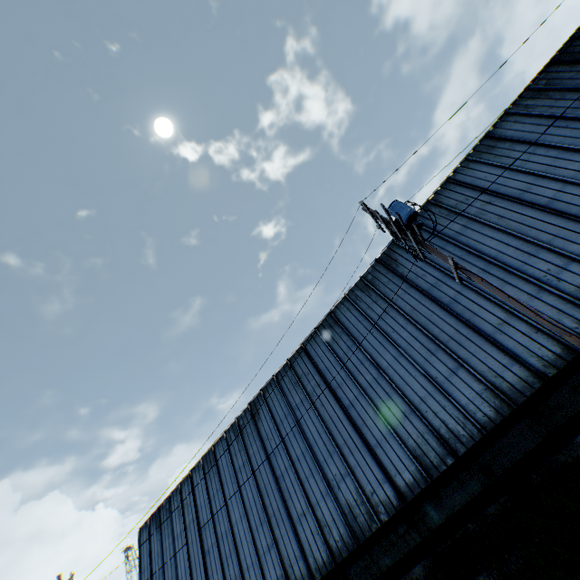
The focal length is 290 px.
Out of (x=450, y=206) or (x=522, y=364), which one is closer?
(x=522, y=364)

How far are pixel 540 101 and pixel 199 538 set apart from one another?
31204 millimetres

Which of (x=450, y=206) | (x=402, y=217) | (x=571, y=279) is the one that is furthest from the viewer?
(x=450, y=206)

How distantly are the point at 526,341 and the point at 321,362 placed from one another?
32.1 ft

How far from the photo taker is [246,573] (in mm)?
15359

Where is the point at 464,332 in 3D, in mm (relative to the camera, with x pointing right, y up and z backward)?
(7708, -1862, -12812)

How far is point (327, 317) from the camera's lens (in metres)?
18.4

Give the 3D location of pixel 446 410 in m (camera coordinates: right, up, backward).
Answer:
(6.54, -5.02, -12.13)

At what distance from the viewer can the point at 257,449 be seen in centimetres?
1805

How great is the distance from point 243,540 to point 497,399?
603 inches

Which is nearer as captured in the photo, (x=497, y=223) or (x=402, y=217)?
(x=402, y=217)

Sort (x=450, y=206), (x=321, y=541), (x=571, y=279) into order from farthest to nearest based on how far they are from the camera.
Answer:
1. (x=450, y=206)
2. (x=321, y=541)
3. (x=571, y=279)

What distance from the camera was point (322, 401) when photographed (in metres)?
16.3

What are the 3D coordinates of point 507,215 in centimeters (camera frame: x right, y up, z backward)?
(1013, 348, -1348)

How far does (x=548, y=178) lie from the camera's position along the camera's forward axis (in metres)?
12.9

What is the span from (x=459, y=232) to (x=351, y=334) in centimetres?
774

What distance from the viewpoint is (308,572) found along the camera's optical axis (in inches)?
519

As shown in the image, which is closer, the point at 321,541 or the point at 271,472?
the point at 321,541

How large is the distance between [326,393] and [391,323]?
5.28 meters

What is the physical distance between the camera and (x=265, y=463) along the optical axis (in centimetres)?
1727

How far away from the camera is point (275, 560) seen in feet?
47.7

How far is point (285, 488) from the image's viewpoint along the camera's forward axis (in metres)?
15.7

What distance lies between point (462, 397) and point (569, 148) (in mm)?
11893
